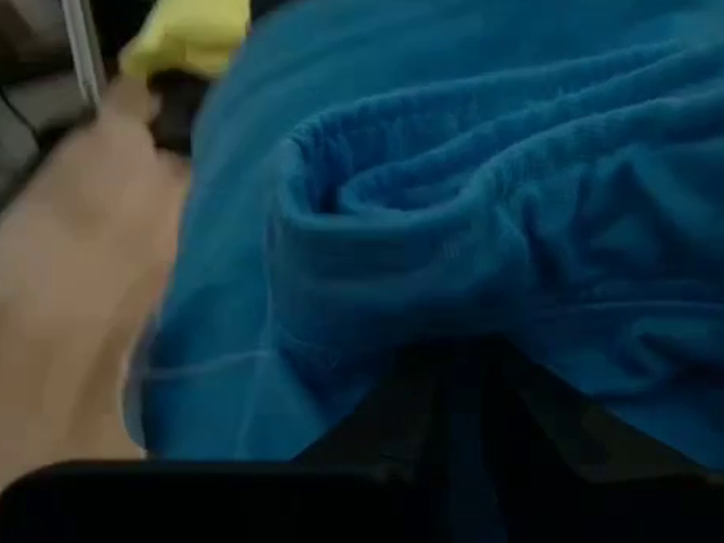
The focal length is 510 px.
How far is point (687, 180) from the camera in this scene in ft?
0.282

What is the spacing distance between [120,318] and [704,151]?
0.922 feet

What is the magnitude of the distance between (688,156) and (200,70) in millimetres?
380

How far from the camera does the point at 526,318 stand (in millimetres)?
92

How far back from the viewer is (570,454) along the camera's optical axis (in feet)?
0.194

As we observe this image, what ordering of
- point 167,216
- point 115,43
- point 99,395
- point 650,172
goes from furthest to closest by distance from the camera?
1. point 115,43
2. point 167,216
3. point 99,395
4. point 650,172

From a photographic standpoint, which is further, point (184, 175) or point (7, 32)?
point (7, 32)

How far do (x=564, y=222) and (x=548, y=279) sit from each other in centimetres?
1.0

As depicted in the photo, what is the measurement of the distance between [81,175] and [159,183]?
0.095 metres

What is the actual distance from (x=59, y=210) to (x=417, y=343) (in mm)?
391

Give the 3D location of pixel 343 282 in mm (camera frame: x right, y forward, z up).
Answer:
(-3, 92, -2)

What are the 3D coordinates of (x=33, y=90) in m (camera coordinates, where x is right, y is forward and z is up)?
(-0.391, 0.647, 0.217)

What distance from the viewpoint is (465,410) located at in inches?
3.69

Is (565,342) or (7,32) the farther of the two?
(7,32)

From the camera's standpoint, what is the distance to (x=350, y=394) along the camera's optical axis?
10.3cm

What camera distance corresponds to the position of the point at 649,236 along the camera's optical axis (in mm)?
87

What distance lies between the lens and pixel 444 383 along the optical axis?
0.291 feet

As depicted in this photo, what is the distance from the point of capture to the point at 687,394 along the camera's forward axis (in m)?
0.093

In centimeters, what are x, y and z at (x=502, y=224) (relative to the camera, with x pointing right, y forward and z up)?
(2.4, 8.5, 0.8)

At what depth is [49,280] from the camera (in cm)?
33.5

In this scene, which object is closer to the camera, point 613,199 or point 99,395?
point 613,199

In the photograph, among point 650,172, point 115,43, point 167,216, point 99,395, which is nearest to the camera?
point 650,172

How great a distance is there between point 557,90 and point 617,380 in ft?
0.199
